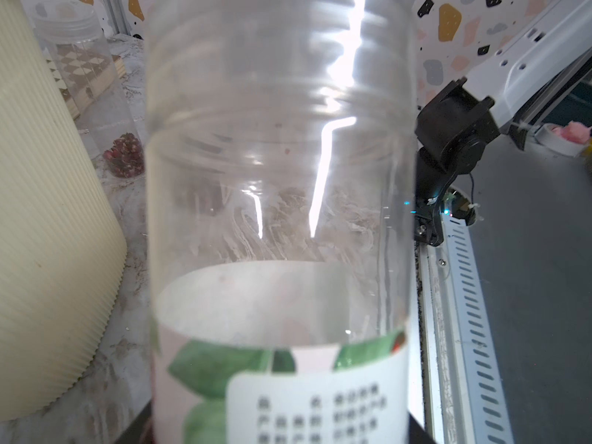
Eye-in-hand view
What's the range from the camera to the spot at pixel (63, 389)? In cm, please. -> 17.1 centimetres
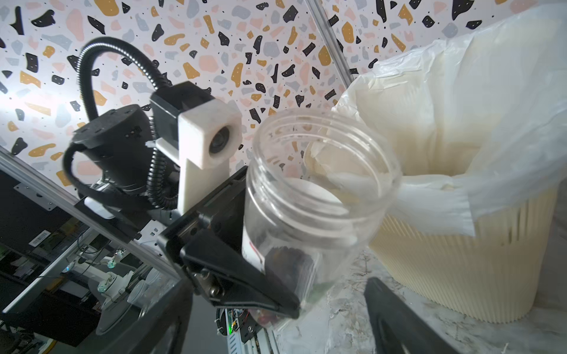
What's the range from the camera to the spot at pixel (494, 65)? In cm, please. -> 24.7 centimetres
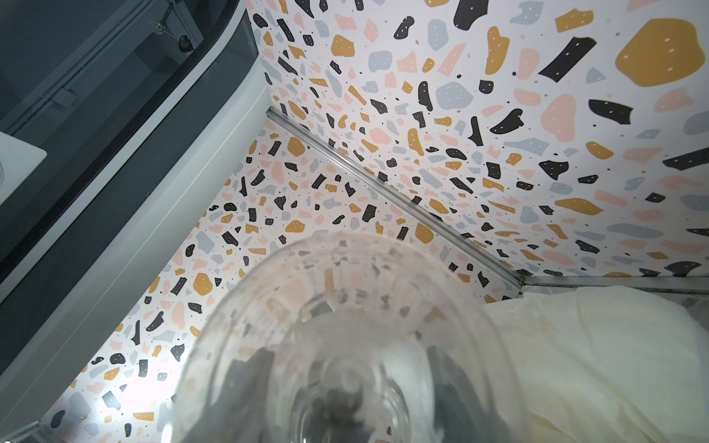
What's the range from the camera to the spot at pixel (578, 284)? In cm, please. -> 58.5 centimetres
